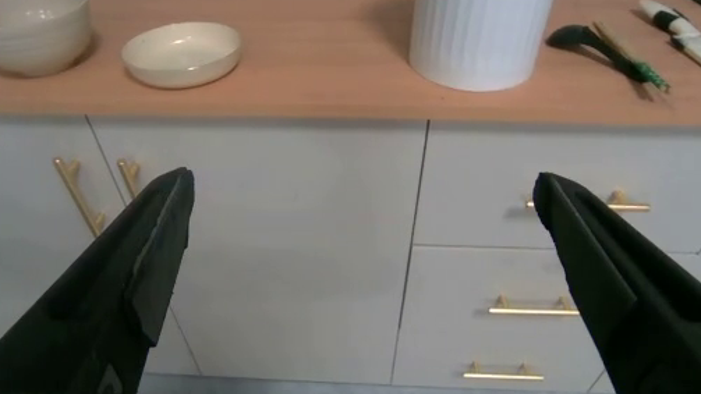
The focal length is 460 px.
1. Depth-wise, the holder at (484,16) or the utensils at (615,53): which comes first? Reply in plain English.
The nearer one is the holder.
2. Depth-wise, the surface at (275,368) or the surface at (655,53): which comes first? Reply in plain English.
The nearer one is the surface at (655,53).
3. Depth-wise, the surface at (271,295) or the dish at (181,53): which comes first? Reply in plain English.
The nearer one is the dish at (181,53).
